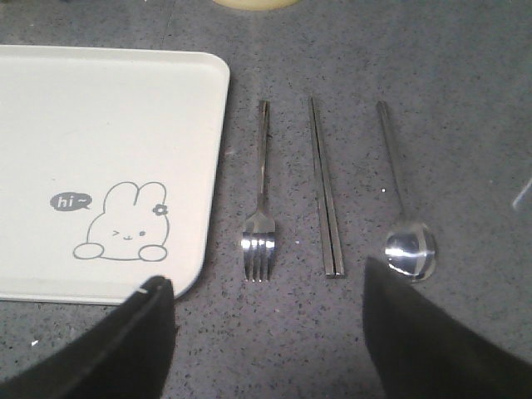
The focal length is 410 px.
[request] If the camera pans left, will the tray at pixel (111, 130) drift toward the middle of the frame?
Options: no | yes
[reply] yes
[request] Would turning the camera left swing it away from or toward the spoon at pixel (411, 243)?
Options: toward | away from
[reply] away from
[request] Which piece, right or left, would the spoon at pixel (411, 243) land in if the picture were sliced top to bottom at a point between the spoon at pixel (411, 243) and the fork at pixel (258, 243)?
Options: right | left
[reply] right
